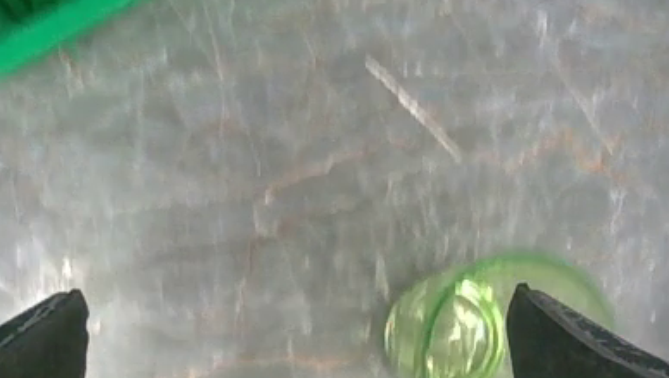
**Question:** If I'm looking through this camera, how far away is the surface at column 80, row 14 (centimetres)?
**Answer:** 29.4

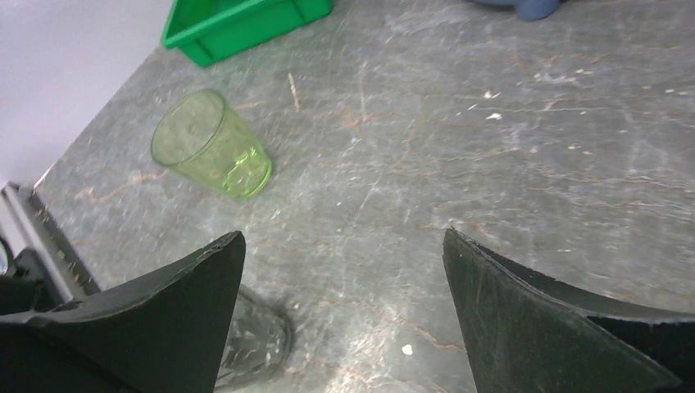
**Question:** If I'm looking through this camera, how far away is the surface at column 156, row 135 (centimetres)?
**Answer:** 32.6

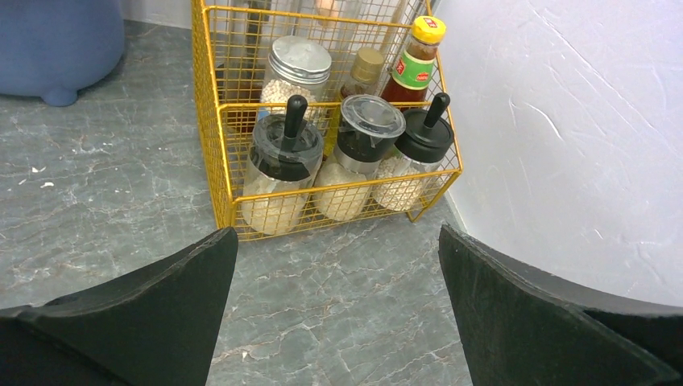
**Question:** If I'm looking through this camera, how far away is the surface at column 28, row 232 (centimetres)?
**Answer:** 33.5

